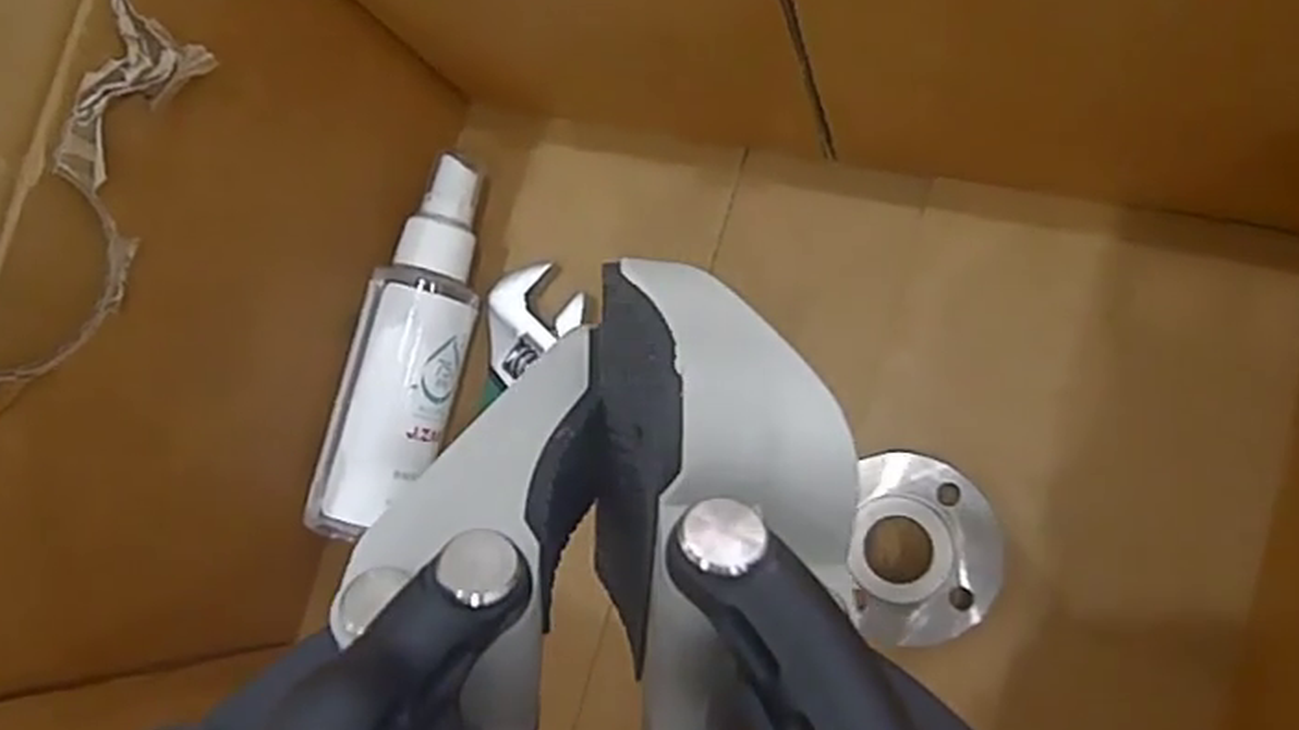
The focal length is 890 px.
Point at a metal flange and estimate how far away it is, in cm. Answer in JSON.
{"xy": [922, 547], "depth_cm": 25.4}
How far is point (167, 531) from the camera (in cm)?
26.1
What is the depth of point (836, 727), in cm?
7.2
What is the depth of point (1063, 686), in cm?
24.0
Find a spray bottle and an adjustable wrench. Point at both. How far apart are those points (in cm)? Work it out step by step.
Spray bottle: at (405, 374), depth ≈ 29.0 cm
Adjustable wrench: at (525, 316), depth ≈ 30.5 cm
Gap in the image plane ≈ 4.2 cm
Depth gap = 30.5 − 29.0 = 1.5 cm
Distance = √(gap in the image plane² + depth gap²) = √(4.2² + 1.5²) = 4.5 cm
